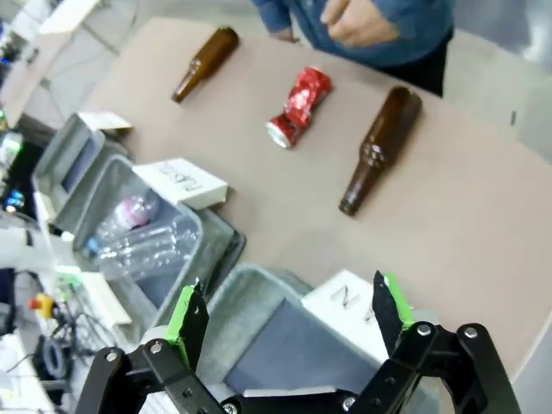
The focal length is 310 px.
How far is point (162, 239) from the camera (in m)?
0.449
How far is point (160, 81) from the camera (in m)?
0.682
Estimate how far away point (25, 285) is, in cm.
166.3
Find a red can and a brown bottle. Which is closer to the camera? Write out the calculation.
Red can: pixel (286, 127), depth ≈ 46.0 cm
Brown bottle: pixel (384, 141), depth ≈ 39.0 cm
Depths: 39.0 < 46.0
Answer: brown bottle
